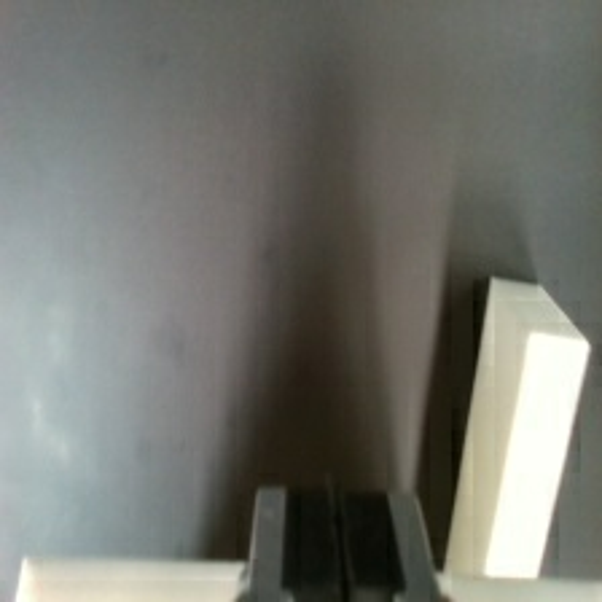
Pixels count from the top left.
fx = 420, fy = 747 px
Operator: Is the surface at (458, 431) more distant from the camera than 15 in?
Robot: no
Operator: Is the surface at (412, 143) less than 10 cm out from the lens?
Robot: no
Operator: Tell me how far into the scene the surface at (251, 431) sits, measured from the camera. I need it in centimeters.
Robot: around 18.1 cm
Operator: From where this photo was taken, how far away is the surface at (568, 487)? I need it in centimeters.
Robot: around 19.2 cm
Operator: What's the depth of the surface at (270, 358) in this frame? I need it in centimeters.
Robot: around 17.4 cm
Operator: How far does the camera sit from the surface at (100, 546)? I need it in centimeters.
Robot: around 19.1 cm
